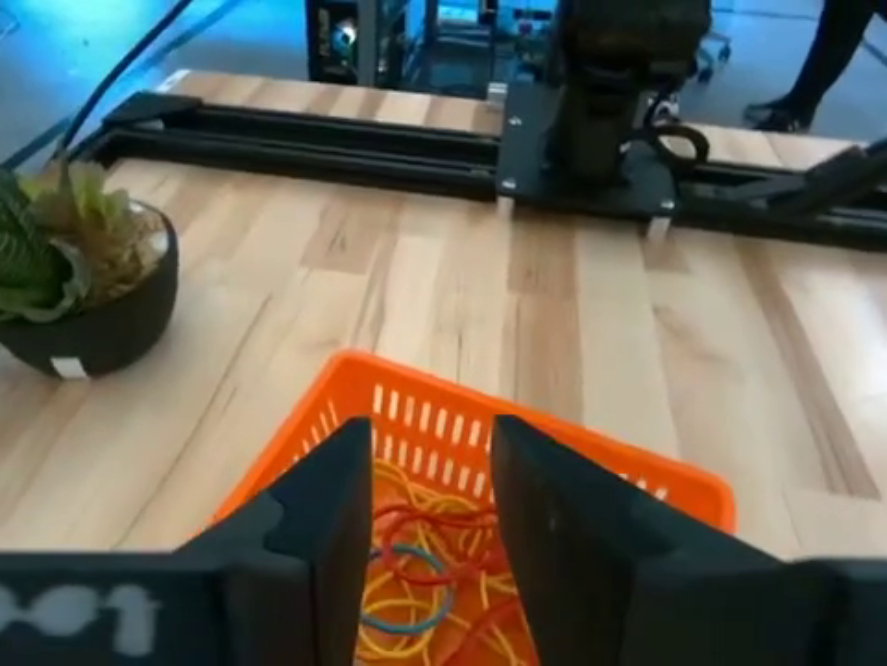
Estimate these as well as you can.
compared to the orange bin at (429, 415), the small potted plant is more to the left in this shot.
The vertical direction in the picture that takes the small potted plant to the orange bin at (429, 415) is down.
